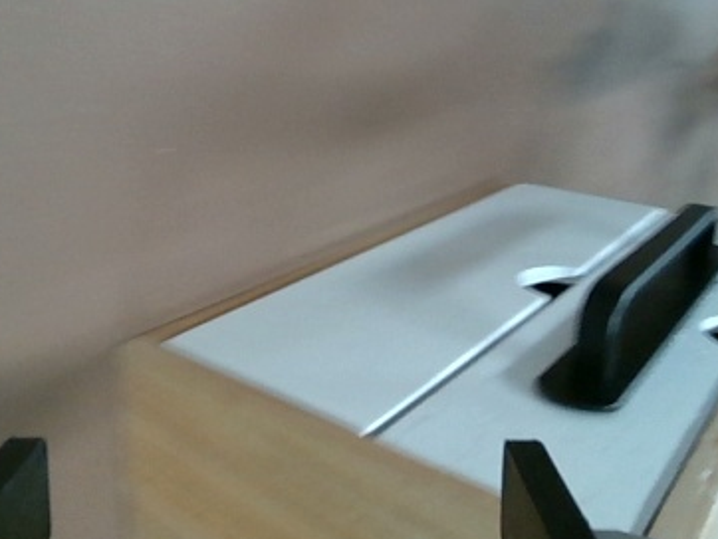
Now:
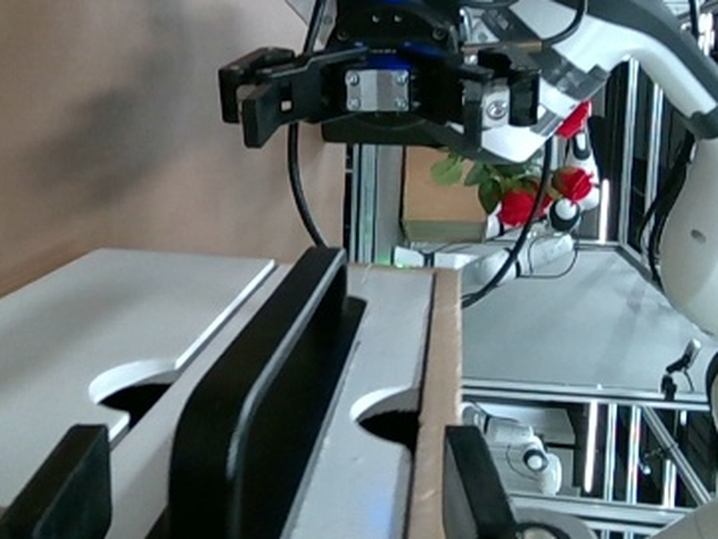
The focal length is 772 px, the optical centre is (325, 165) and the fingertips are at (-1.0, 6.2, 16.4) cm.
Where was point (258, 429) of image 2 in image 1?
[631, 319]
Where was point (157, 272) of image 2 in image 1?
[567, 206]
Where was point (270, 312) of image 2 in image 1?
[650, 245]
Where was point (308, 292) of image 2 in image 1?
[679, 234]
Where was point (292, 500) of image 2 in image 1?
[647, 360]
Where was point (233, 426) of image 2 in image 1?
[613, 308]
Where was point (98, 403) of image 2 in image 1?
[524, 287]
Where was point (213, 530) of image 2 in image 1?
[598, 357]
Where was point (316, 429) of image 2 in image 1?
[671, 326]
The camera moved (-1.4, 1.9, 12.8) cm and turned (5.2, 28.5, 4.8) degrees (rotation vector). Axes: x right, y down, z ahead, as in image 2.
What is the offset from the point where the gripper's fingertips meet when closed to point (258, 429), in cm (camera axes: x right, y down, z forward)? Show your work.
Match in image 1: (631, 319)
Lens distortion: small
With the camera's turn undone = (631, 319) rotated by (-5.2, -28.5, -4.8) degrees = (248, 372)
Disparity in y = 372 - 429 = -57 px
Pixels from centre = 372 - 165 = 207 px
Depth = (focal length * move down - pixels from centre * move ahead) / disparity = (772 * 1.9 - 207 * 12.8) / (-57) = (1466.8 - 2649.6) / (-57) = -1182.8 / (-57) = 20.8 cm
Right of the camera = (x - centre x) * depth / focal length = (258 - 325) * 20.8 / 772 = -1.8 cm
Down from the camera = (y - centre y) * depth / focal length = (429 - 165) * 20.8 / 772 = 7.1 cm
From the fingertips = (right, down, depth) - fingertips = (-1.8, 7.1, 20.8) - (-1.0, 6.2, 16.4) = (-0.8, 0.9, 4.4) cm
Between the fingers? no
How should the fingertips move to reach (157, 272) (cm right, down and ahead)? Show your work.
Match in image 1: (567, 206)
Lens distortion: small, but the shift is too small to rely on once the turn is undone
Estimated depth: about 38.5 cm
Right of the camera = (x - centre x) * depth / focal length = (157 - 325) * 38.5 / 772 = -8.4 cm
Down from the camera = (y - centre y) * depth / focal length = (272 - 165) * 38.5 / 772 = 5.3 cm
From the fingertips = (right, down, depth) - fingertips = (-8.4, 5.3, 38.5) - (-1.0, 6.2, 16.4) = (-7.4, -0.9, 22.1) cm
Between the fingers? no
